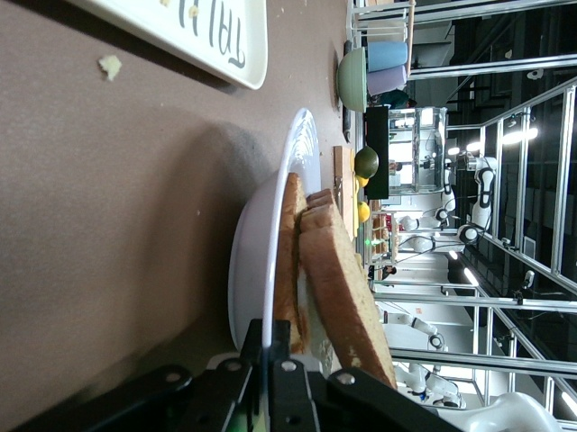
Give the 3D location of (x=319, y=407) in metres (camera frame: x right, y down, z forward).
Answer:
(0.009, 0.059, 0.108)

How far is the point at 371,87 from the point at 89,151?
1.048 meters

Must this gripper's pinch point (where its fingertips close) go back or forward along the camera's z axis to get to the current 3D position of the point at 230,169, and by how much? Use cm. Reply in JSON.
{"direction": "forward", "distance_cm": 5.0}

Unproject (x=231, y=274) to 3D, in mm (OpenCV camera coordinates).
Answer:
(-30, 28, 175)

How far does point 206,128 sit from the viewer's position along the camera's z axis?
186 millimetres

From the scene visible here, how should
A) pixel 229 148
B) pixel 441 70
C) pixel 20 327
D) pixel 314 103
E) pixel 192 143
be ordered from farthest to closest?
pixel 441 70
pixel 314 103
pixel 229 148
pixel 192 143
pixel 20 327

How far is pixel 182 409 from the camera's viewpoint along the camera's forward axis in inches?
4.24

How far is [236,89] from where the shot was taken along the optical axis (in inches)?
8.86

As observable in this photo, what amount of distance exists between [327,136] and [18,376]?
0.578 meters

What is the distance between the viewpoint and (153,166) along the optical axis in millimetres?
142

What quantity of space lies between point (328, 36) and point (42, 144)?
2.067 ft

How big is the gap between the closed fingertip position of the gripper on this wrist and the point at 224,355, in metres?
0.021

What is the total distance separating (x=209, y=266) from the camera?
18.9 cm

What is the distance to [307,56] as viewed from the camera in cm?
44.9

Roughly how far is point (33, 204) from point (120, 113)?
4.7 cm

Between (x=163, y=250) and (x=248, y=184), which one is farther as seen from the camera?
(x=248, y=184)

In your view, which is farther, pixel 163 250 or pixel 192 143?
pixel 192 143

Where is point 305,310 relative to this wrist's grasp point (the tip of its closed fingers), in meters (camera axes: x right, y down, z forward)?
(0.017, -0.018, 0.007)

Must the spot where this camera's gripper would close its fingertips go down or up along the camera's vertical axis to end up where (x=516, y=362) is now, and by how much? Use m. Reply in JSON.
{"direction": "down", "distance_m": 0.451}

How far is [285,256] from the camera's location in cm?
17.6

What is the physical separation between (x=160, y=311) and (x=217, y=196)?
0.075 meters

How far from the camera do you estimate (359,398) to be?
0.330 ft

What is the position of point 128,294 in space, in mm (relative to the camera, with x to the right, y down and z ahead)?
(-59, 27, 127)

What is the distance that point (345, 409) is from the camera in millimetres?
104

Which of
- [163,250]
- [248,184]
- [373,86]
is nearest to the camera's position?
[163,250]

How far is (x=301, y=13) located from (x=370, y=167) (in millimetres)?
600

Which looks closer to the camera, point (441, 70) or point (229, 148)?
point (229, 148)
